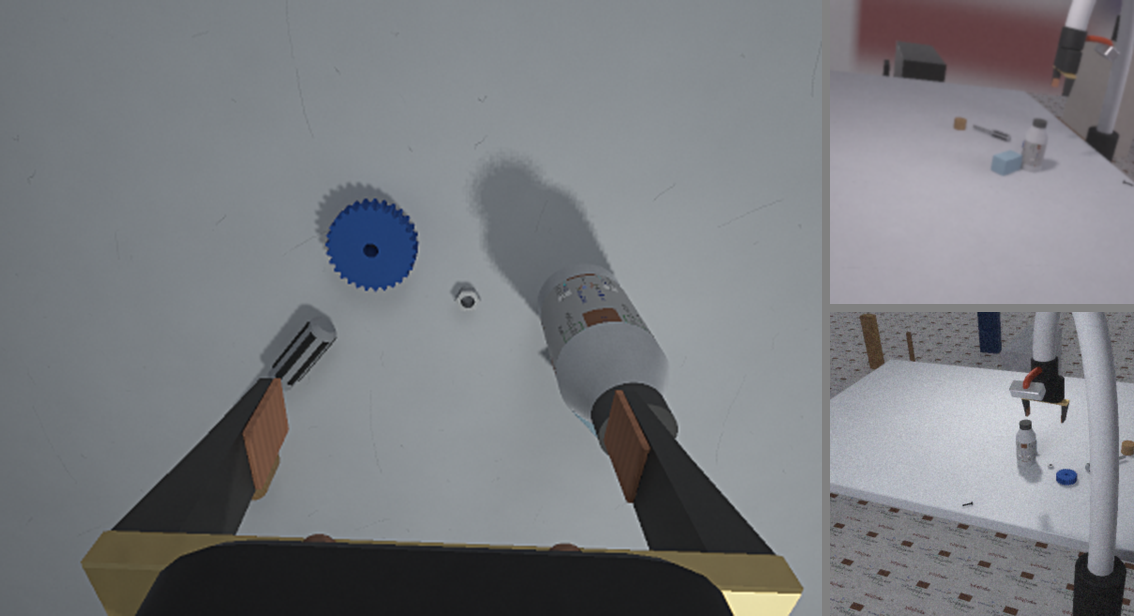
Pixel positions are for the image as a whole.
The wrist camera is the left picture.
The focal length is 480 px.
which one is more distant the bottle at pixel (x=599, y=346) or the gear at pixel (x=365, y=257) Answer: The gear sits farther back.
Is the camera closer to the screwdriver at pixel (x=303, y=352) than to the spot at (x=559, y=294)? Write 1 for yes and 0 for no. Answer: 0
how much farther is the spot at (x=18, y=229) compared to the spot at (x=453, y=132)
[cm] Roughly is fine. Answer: by 5 centimetres
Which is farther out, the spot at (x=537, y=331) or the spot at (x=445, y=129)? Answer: The spot at (x=537, y=331) is farther.
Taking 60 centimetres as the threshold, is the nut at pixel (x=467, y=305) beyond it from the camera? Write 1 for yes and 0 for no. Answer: 0
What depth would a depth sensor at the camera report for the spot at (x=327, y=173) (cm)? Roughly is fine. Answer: I'd say 25 centimetres.
